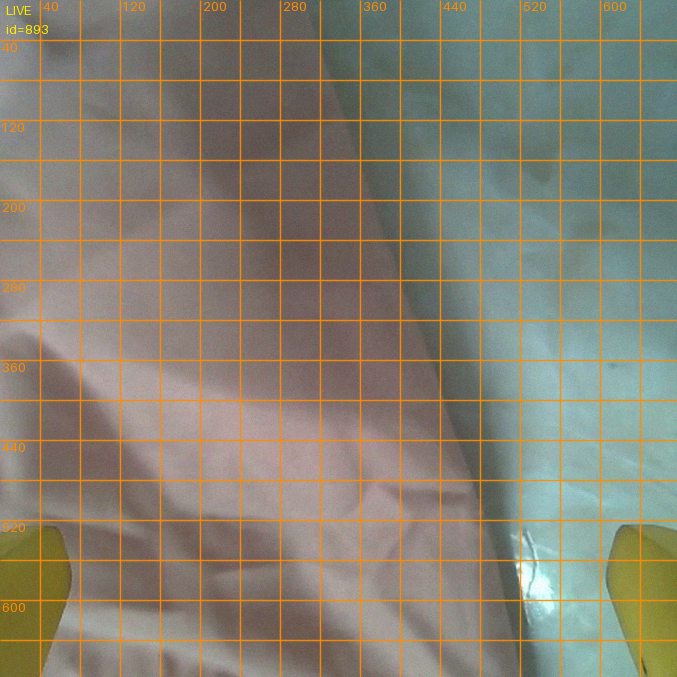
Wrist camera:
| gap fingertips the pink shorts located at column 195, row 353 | 8.7 centimetres |
